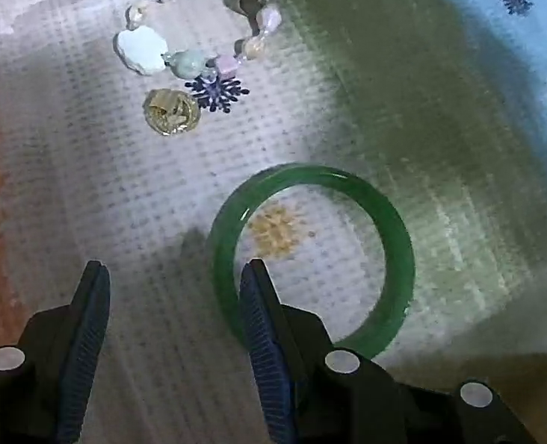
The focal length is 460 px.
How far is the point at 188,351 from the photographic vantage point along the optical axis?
0.144 m

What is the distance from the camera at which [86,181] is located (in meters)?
0.150

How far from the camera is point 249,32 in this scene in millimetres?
179

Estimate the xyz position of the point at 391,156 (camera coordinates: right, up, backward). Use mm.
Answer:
(48, 25, -180)

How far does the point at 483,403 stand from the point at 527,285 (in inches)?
5.15

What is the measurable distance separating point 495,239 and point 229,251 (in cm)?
11.5

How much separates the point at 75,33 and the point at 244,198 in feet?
0.315

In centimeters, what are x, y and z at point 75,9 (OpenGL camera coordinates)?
(-8.1, 8.9, -16.4)

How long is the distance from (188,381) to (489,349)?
0.121m

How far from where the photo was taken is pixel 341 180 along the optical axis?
0.172 m

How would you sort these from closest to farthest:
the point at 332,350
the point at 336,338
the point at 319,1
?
the point at 332,350 < the point at 336,338 < the point at 319,1

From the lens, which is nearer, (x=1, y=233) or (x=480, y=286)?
(x=1, y=233)

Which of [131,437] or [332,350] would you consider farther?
[131,437]

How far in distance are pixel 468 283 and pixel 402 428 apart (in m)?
0.122

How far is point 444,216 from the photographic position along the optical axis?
18.0cm

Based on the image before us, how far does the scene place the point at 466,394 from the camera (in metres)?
0.077

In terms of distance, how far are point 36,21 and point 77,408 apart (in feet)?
0.517

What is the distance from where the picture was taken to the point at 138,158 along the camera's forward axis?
15.6 cm

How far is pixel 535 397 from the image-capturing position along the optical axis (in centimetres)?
17.2

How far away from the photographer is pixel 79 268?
5.59 inches

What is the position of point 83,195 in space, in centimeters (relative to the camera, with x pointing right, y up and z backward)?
(-6.5, 0.8, -14.8)

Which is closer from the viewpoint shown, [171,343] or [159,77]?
[171,343]

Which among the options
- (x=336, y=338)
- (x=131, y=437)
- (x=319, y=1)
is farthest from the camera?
(x=319, y=1)
